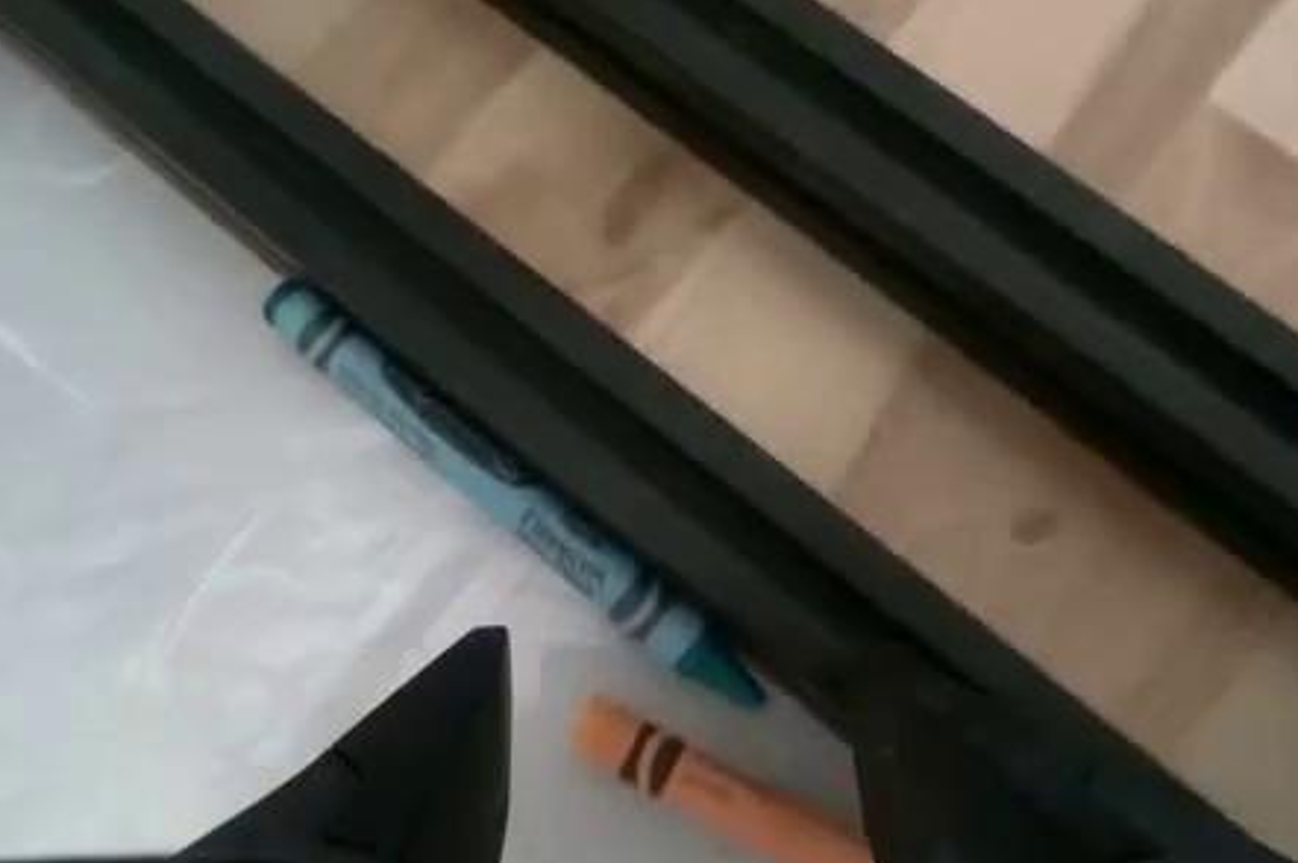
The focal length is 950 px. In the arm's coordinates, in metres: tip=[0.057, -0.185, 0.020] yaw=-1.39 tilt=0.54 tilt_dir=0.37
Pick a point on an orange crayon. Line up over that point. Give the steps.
Orange crayon: at (720, 799)
Where the gripper would land: (693, 684)
Gap right in the image ≈ 0.003 m
Gap up in the image ≈ -0.016 m
Image right, in the arm's axes = (cos(yaw), sin(yaw)) = (cos(-1.39), sin(-1.39)) = (0.180, -0.984)
Image up, in the arm's axes = (-sin(yaw), cos(yaw)) = (0.984, 0.180)
Move = gap right × image right + gap up × image up = 0.003 × (0.180, -0.984) + (-0.016) × (0.984, 0.180) = (-0.015, -0.006) m
Target = tip + move = (0.057, -0.185) + (-0.015, -0.006) = (0.042, -0.191) m
Length of the move = √((-0.015)² + (-0.006)²) = 0.016 m
Already lined up (within 0.02 m)? 0.016 < 0.02, so yes
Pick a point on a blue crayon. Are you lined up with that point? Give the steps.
Blue crayon: at (503, 500)
Where the gripper would land: (693, 684)
Gap right in the image ≈ -0.028 m
Gap up in the image ≈ 0.026 m
Image right, in the arm's axes = (cos(yaw), sin(yaw)) = (cos(-1.39), sin(-1.39)) = (0.180, -0.984)
Image up, in the arm's axes = (-sin(yaw), cos(yaw)) = (0.984, 0.180)
Move = gap right × image right + gap up × image up = -0.028 × (0.180, -0.984) + 0.026 × (0.984, 0.180) = (0.021, 0.032) m
Target = tip + move = (0.057, -0.185) + (0.021, 0.032) = (0.078, -0.153) m
Length of the move = √(0.021² + 0.032²) = 0.038 m
Lined up (within 0.02 m)? 0.038 ≥ 0.02, so no
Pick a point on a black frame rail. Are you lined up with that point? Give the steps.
Black frame rail: at (524, 280)
Where the gripper would land: (693, 684)
Gap right in the image ≈ -0.023 m
Gap up in the image ≈ 0.056 m
Image right, in the arm's axes = (cos(yaw), sin(yaw)) = (cos(-1.39), sin(-1.39)) = (0.180, -0.984)
Image up, in the arm's axes = (-sin(yaw), cos(yaw)) = (0.984, 0.180)
Move = gap right × image right + gap up × image up = -0.023 × (0.180, -0.984) + 0.056 × (0.984, 0.180) = (0.051, 0.033) m
Target = tip + move = (0.057, -0.185) + (0.051, 0.033) = (0.108, -0.152) m
Length of the move = √(0.051² + 0.033²) = 0.061 m
Lined up (within 0.02 m)? 0.061 ≥ 0.02, so no
